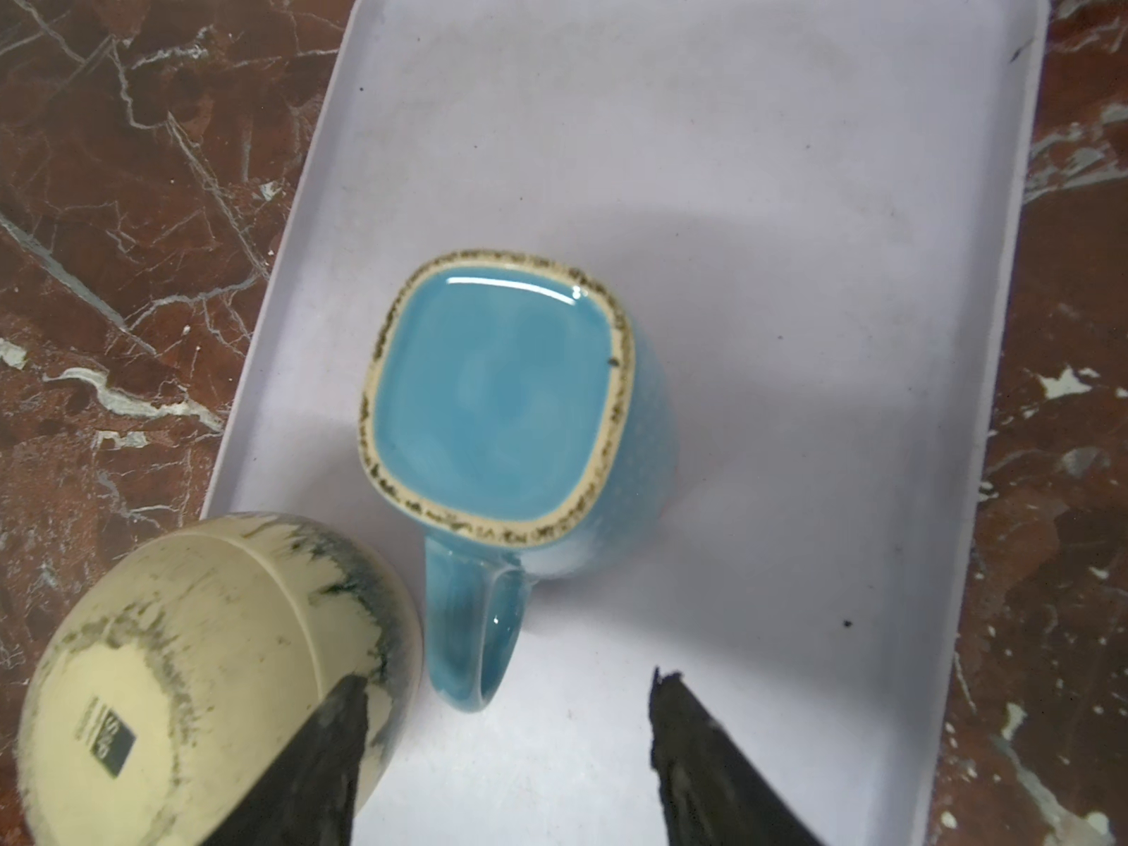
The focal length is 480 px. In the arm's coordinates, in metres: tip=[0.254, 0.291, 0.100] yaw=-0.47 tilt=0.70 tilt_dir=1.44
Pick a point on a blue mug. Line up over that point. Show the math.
Blue mug: at (503, 402)
Where the gripper would land: (561, 616)
Offset right in the image ≈ 0.006 m (as if seen from straight overhead; perspective puts the point's pixel left of the landing spot)
Offset up in the image ≈ 0.052 m
Image right, in the arm's axes = (cos(yaw), sin(yaw)) = (cos(-0.47), sin(-0.47)) = (0.892, -0.453)
Image up, in the arm's axes = (-sin(yaw), cos(yaw)) = (0.453, 0.892)
Move = offset right × image right + offset up × image up = 0.006 × (0.892, -0.453) + 0.052 × (0.453, 0.892) = (0.029, 0.044) m
New position = tip + move = (0.254, 0.291) + (0.029, 0.044) = (0.283, 0.335) m
Length of the move = √(0.029² + 0.044²) = 0.053 m
Lined up to begin with (within 0.02 m)? 0.053 ≥ 0.02, so no
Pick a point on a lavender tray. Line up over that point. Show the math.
Lavender tray: at (722, 146)
Where the gripper would land: (561, 616)
Offset right in the image ≈ 0.069 m
Offset up in the image ≈ 0.167 m
Image right, in the arm's axes = (cos(yaw), sin(yaw)) = (cos(-0.47), sin(-0.47)) = (0.892, -0.453)
Image up, in the arm's axes = (-sin(yaw), cos(yaw)) = (0.453, 0.892)
Move = offset right × image right + offset up × image up = 0.069 × (0.892, -0.453) + 0.167 × (0.453, 0.892) = (0.137, 0.118) m
New position = tip + move = (0.254, 0.291) + (0.137, 0.118) = (0.391, 0.409) m
Length of the move = √(0.137² + 0.118²) = 0.181 m
Lined up to begin with (within 0.02 m)? 0.181 ≥ 0.02, so no
